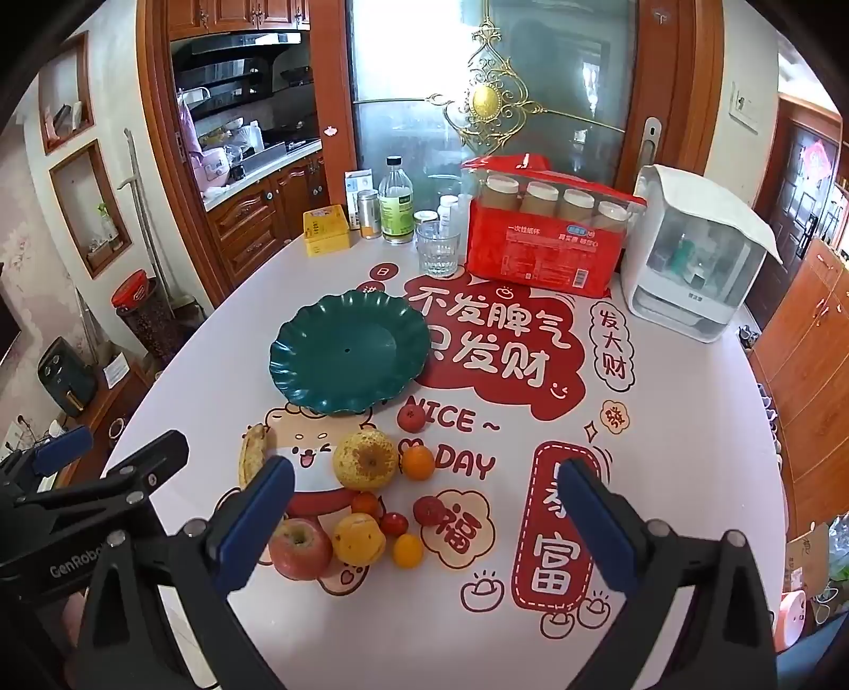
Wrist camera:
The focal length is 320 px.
<question>Order the apple at (299, 547) and the green plate by distance to the camera: which is closest?
A) the green plate B) the apple</question>
<answer>B</answer>
<question>Teleop here, how wide is the green plate so I can set the jaws?
A) 9.5 inches B) 20.4 inches</question>
<answer>A</answer>
<question>For this image, determine the depth of the yellow round fruit at (358, 540).
A) 10.5 inches B) 16.5 inches</question>
<answer>A</answer>
